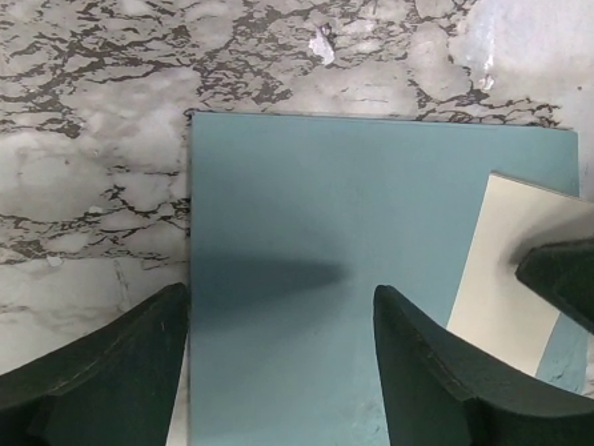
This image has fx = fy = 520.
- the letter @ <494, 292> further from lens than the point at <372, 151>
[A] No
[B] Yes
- [B] Yes
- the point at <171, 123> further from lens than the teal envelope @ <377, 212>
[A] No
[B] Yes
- [A] No
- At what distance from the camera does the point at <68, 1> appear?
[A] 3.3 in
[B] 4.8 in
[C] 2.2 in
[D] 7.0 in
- [B] 4.8 in
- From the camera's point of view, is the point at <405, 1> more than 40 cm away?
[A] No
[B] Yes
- [A] No
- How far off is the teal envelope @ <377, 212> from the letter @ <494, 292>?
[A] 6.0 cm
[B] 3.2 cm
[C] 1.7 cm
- [A] 6.0 cm
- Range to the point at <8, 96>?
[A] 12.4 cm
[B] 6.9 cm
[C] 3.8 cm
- [A] 12.4 cm
